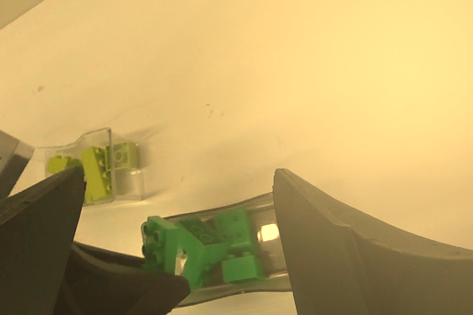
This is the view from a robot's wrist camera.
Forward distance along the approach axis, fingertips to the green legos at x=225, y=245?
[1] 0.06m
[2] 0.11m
1
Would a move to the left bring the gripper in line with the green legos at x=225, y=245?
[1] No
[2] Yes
1
